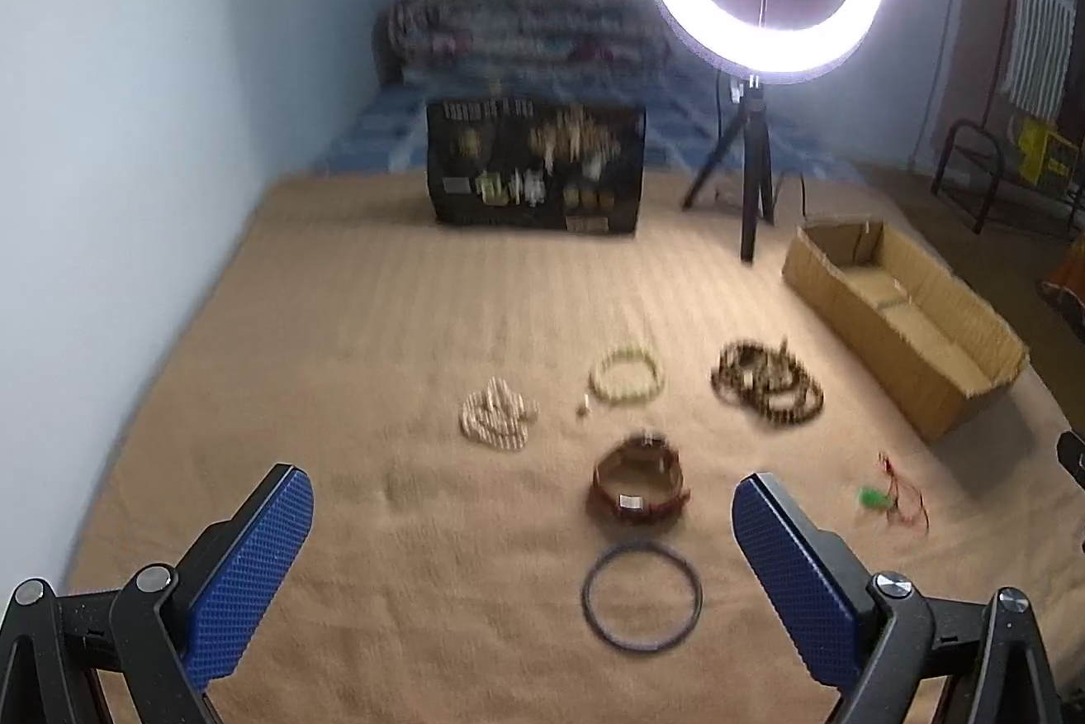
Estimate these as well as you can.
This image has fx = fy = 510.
Q1. Suppose the lens is sharp at the distance of the tripod @ (751, 121). Is the brown leather watch @ (637, 479) blurry from being behind the focus or in front of the focus?
A1. In front of the focus

Q2. If a slot were cut just big enough for the black snack bag @ (522, 163) to pass through lying flat, could the brown leather watch @ (637, 479) also pass through it?
A2. Yes

Q3. Which of the tripod @ (751, 121) or the brown leather watch @ (637, 479) could the wrist camera touch with a shorter straight move?
A3. The brown leather watch

Q4. For a product photo, which of the brown leather watch @ (637, 479) or the black snack bag @ (522, 163) would need the bigger light tent?
A4. The black snack bag

Q5. Starting from the middle of the photo, should the arm slide left or right to touch the tripod @ (751, 121)?
A5. Right

